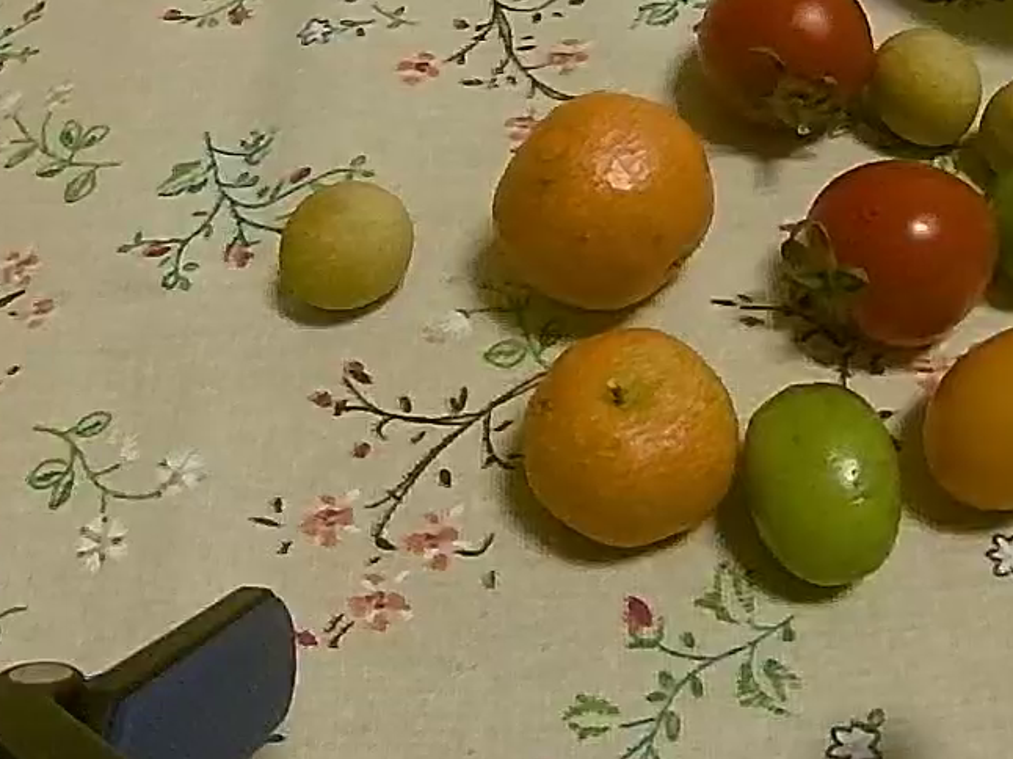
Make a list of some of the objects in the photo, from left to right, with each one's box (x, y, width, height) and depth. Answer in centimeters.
1. green cherry tomato: [742, 383, 160, 203], 19.1 cm
2. red tomato: [786, 160, 211, 188], 21.5 cm

